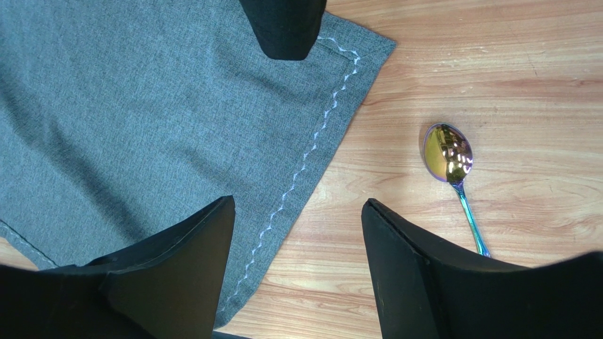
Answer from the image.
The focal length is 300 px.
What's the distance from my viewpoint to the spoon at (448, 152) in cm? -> Looks like 23 centimeters.
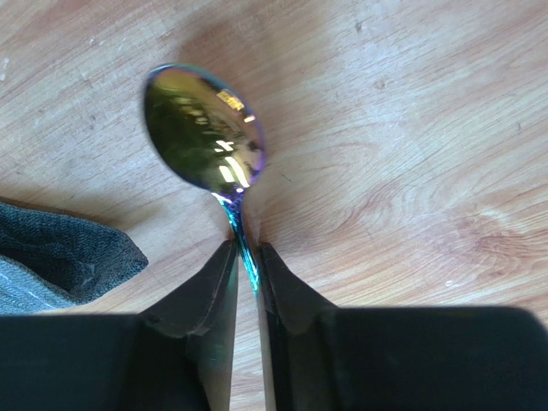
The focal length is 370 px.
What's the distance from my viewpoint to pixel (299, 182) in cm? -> Looks like 13 centimeters.
